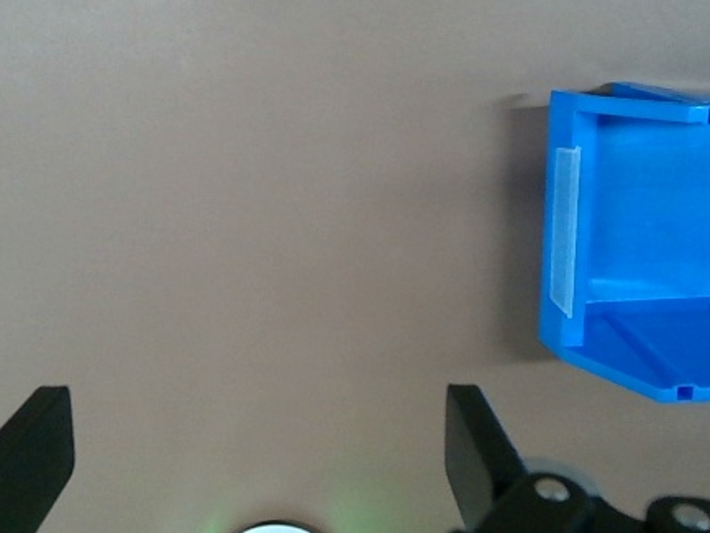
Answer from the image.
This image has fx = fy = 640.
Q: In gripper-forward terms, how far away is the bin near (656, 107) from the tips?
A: 30.9cm.
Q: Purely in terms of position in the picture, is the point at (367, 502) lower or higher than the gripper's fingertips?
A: Lower.
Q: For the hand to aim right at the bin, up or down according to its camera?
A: Up.
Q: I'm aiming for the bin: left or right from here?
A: Right.
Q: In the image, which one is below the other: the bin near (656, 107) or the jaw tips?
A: The jaw tips.
